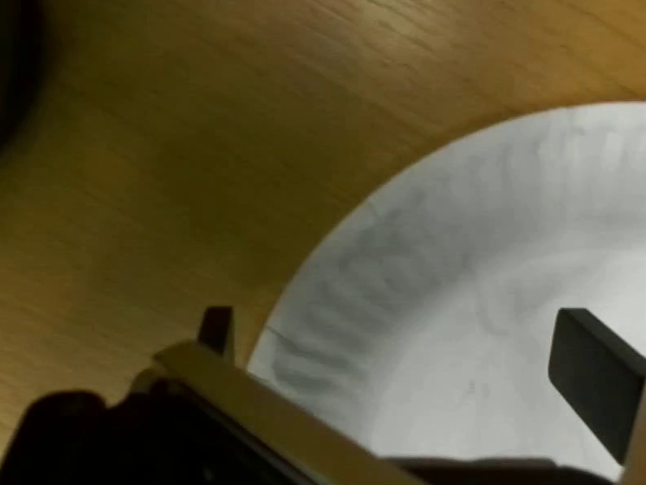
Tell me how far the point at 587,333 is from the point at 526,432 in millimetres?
65

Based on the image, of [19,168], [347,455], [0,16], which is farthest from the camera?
[19,168]

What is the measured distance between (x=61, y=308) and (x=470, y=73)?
0.147m

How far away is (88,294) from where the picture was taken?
18.6 centimetres

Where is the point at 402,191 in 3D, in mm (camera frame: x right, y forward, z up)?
(23, 180, 15)

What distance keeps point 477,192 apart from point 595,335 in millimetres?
57

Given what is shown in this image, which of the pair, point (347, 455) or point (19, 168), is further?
point (19, 168)

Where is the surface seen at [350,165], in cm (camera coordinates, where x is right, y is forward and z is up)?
(0.8, 18.4, 2.4)

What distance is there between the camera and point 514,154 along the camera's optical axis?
18.3 cm

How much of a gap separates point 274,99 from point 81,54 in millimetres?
59

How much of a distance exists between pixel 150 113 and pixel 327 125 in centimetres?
5.4

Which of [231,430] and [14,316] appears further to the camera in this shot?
[14,316]

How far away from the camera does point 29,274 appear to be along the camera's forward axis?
184mm

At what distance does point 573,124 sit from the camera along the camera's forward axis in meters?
0.183

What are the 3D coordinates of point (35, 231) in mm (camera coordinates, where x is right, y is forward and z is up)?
(-91, 182, 3)

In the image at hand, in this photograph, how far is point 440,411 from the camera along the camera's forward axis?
0.196 metres

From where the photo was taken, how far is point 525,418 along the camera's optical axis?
0.198 meters

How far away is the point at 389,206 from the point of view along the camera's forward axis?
180 millimetres

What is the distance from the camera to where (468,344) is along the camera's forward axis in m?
0.193

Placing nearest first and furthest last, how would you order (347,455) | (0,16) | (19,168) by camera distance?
(347,455)
(0,16)
(19,168)

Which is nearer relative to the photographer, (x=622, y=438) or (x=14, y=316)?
(x=622, y=438)

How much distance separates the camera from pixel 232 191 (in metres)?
0.184
